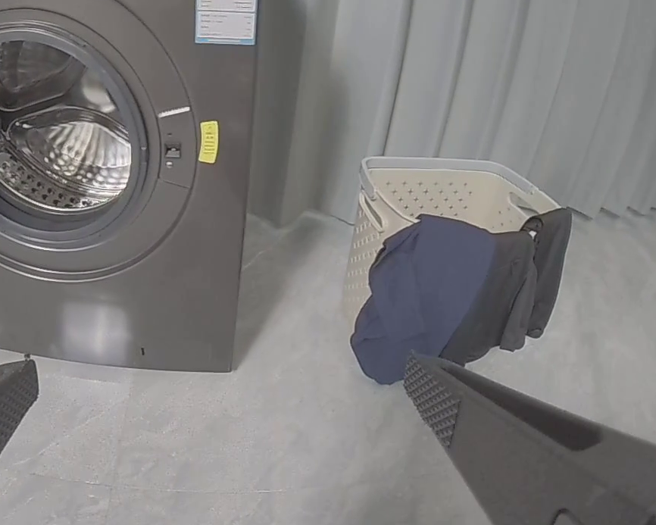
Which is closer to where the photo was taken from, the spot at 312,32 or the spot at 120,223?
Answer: the spot at 120,223
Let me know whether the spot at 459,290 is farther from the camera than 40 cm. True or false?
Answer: true
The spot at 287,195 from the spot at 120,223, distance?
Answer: 66.6 cm
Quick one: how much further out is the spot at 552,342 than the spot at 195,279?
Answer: 41.8 cm
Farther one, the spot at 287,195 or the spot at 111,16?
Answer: the spot at 287,195
